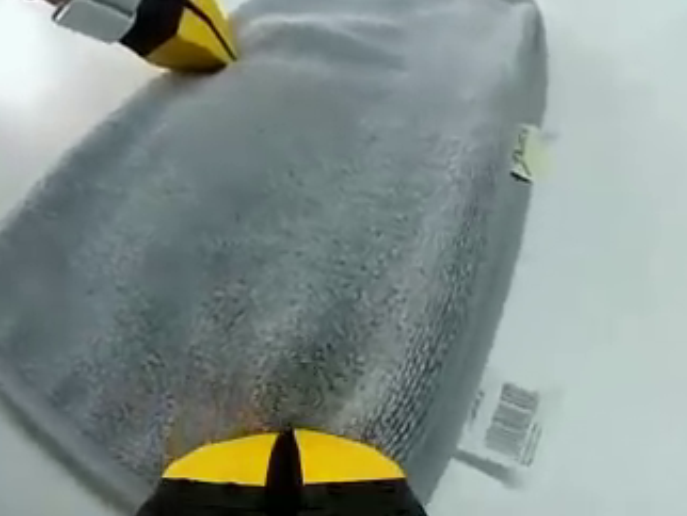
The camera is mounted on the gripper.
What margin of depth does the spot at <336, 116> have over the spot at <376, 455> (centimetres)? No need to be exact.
My estimate is 8 cm.
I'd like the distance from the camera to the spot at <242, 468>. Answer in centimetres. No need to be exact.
It's about 9 cm away.
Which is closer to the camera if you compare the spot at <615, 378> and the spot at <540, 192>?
The spot at <615, 378> is closest.
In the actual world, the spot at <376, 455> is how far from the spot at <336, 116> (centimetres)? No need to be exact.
About 14 cm, straight-line.
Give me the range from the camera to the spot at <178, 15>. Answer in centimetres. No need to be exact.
It's about 17 cm away.
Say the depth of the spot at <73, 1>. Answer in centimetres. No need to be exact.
Close to 13 cm.
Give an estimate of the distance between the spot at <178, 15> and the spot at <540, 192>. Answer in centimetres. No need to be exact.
About 18 cm apart.
